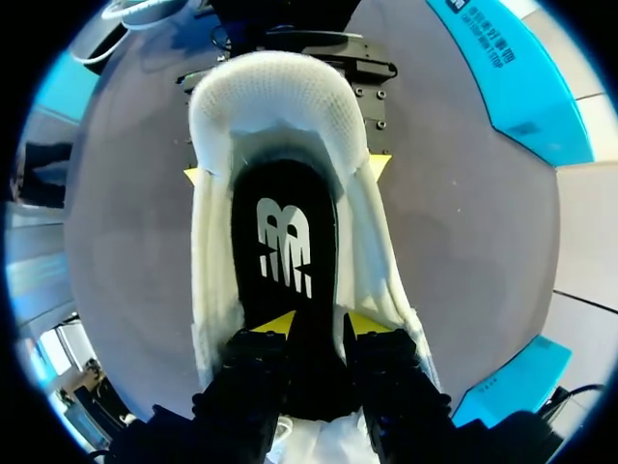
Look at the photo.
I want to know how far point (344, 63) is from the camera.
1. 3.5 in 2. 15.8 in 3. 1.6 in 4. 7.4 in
1
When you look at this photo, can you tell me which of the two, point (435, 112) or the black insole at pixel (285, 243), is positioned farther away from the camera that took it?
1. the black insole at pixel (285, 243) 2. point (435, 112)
2
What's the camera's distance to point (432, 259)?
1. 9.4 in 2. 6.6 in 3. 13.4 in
2
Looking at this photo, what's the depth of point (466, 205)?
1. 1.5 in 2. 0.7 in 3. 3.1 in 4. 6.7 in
4
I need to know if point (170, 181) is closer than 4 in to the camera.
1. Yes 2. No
2
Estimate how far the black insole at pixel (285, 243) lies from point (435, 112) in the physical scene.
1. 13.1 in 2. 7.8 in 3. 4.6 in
2
